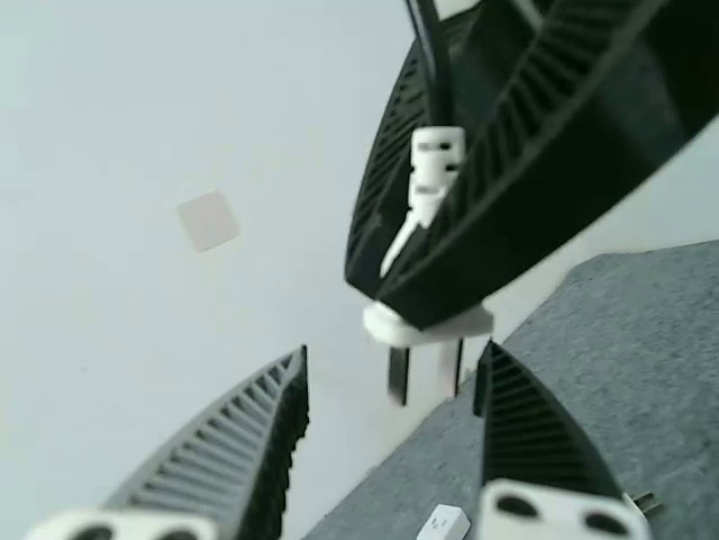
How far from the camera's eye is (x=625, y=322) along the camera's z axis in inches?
24.59

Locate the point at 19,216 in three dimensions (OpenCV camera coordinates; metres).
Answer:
(-0.321, -0.052, 0.484)

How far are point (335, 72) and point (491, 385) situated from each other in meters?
0.639

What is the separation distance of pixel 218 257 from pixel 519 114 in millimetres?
523

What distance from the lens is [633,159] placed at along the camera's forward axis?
6.7 cm

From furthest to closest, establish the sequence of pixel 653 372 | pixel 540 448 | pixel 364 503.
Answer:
1. pixel 364 503
2. pixel 653 372
3. pixel 540 448

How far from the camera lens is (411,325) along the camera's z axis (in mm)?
91

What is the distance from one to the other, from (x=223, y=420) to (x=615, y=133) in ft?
0.260

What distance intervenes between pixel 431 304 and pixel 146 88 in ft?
1.859

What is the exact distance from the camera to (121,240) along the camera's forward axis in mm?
524

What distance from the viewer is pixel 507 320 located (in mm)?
771

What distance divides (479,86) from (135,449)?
509 mm

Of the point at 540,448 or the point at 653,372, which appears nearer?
the point at 540,448

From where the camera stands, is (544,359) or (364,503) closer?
(364,503)

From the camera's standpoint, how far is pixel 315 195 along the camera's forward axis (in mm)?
636

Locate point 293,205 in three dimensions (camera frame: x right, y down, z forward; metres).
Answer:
(-0.077, -0.081, 0.620)

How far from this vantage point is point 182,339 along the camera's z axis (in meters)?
0.539

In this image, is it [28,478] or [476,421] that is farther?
[476,421]

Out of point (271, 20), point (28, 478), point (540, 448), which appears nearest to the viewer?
point (540, 448)

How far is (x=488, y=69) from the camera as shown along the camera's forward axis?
0.120 m

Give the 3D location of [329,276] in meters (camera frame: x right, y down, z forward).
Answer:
(-0.034, 0.006, 0.630)

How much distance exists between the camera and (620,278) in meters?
0.735

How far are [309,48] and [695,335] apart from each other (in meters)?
0.562
